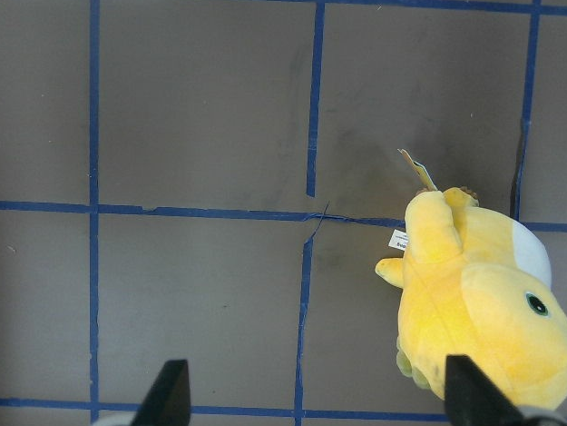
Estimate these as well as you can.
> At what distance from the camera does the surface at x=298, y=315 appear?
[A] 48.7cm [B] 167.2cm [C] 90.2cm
[A]
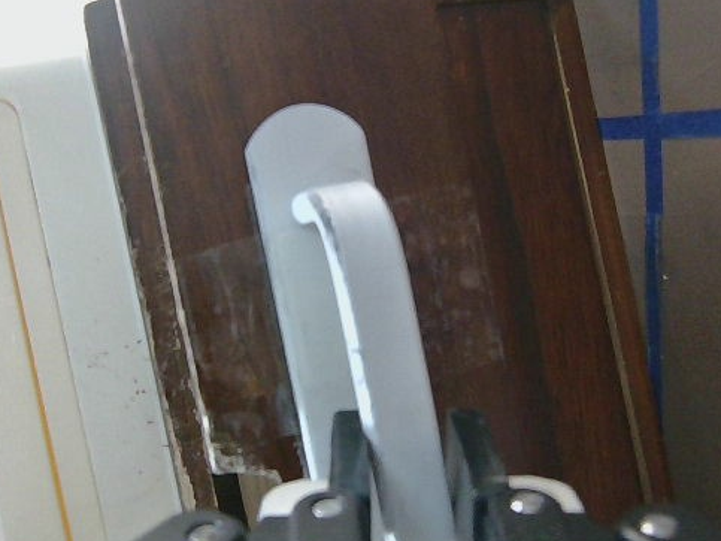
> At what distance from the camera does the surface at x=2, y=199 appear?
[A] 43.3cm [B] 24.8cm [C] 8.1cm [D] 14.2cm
[B]
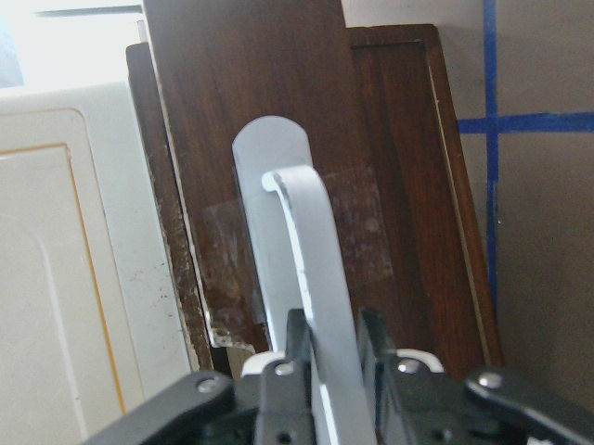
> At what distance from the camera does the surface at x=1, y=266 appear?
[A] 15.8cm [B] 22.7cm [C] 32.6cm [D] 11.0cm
[B]
